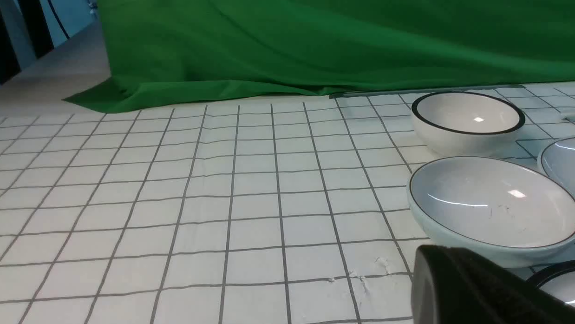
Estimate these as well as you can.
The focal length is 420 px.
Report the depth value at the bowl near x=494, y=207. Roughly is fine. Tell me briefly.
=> Approximately 39 centimetres.
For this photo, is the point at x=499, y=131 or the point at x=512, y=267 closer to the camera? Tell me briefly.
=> That would be the point at x=512, y=267.
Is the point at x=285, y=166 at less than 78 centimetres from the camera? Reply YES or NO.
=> YES.
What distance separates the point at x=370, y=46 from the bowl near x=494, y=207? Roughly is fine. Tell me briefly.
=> ~32 centimetres
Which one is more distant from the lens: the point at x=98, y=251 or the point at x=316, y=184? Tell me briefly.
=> I think the point at x=316, y=184.
